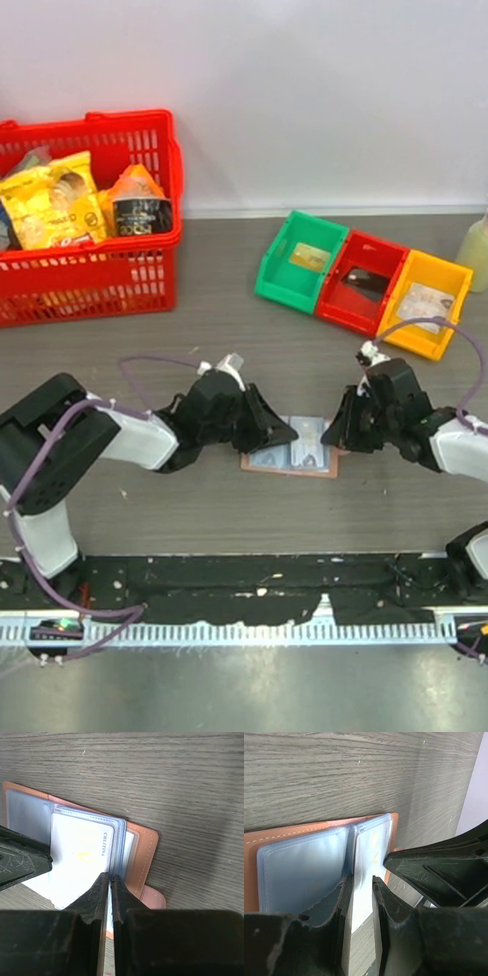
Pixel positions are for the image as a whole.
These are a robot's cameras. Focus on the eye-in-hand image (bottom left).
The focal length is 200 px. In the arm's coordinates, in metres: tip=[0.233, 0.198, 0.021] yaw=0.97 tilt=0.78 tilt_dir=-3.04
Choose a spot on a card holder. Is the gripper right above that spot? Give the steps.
Card holder: pixel (143, 849)
Going straight down, the gripper lands at: (115, 873)
Offset right in the image ≈ 0.022 m
Offset up in the image ≈ 0.024 m
Image right, in the arm's axes = (cos(yaw), sin(yaw)) = (cos(0.97), sin(0.97)) = (0.565, 0.825)
Image up, in the arm's axes = (-sin(yaw), cos(yaw)) = (-0.825, 0.565)
Move = offset right * image right + offset up * image up = 0.022 * (0.565, 0.825) + 0.024 * (-0.825, 0.565) = (-0.007, 0.032) m
Goal = tip + move = (0.233, 0.198) + (-0.007, 0.032) = (0.226, 0.230) m
Length of the move = sqrt((-0.007)^2 + 0.032^2) = 0.033 m
Lined up (within 0.02 m)? 0.033 >= 0.02, so no
